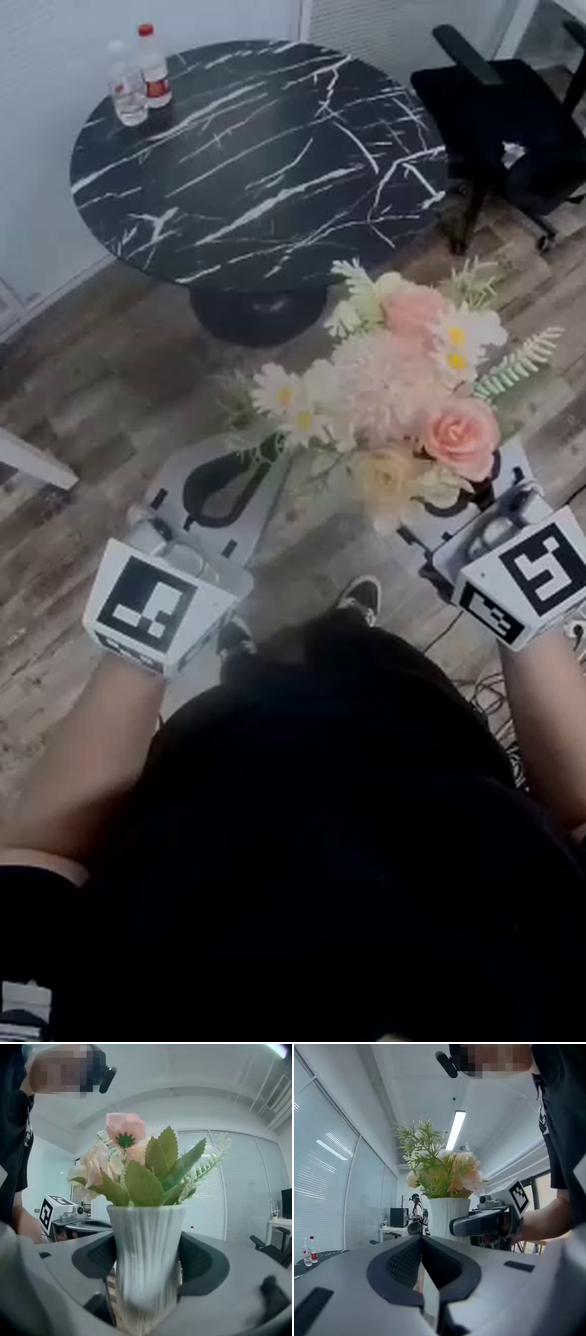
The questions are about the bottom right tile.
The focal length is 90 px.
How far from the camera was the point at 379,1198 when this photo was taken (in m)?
1.784

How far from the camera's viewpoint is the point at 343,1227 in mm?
747

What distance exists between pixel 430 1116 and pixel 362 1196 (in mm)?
2400

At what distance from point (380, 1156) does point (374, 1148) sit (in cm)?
31.1

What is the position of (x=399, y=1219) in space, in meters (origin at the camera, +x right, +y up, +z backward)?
(-0.952, -0.733, -2.055)

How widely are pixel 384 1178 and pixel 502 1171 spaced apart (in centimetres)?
293.0

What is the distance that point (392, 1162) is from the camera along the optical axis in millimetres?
2594

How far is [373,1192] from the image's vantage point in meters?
1.560

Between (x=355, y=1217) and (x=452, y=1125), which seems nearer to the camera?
(x=355, y=1217)

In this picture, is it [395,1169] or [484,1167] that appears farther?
[484,1167]

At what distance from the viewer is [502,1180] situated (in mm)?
2570

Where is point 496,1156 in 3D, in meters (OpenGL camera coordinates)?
(1.733, 0.999, -2.681)

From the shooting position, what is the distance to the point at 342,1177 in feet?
2.569

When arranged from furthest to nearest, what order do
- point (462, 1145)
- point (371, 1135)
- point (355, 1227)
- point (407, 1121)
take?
point (462, 1145) > point (407, 1121) > point (371, 1135) > point (355, 1227)

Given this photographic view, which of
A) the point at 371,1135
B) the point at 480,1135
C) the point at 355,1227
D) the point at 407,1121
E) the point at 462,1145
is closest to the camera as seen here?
the point at 355,1227

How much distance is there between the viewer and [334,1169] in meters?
0.648

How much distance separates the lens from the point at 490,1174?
243.8cm

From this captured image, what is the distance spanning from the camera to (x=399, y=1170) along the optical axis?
3.335 m

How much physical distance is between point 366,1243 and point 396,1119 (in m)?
2.838

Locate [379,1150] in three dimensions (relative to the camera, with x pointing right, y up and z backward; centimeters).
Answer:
(-131.6, 90.3, -169.7)

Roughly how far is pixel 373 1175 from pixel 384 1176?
1.876ft

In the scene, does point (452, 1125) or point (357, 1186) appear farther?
point (452, 1125)

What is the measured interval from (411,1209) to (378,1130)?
2.628 m
